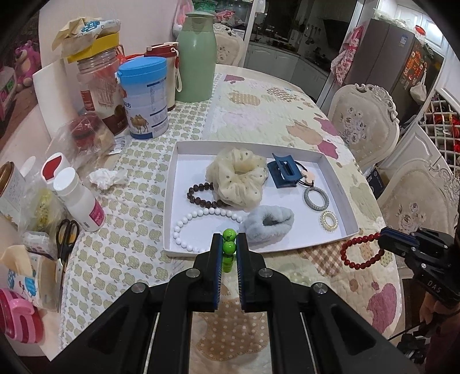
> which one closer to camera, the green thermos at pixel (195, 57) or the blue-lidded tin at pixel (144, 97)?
the blue-lidded tin
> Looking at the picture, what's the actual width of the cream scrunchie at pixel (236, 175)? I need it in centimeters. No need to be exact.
approximately 10cm
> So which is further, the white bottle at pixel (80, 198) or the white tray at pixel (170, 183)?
the white tray
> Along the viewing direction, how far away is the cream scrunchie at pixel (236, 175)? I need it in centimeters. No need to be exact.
approximately 28cm
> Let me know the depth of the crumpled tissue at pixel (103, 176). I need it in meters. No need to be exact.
approximately 0.25m
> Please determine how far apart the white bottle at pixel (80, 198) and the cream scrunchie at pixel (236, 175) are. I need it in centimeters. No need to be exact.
approximately 24cm
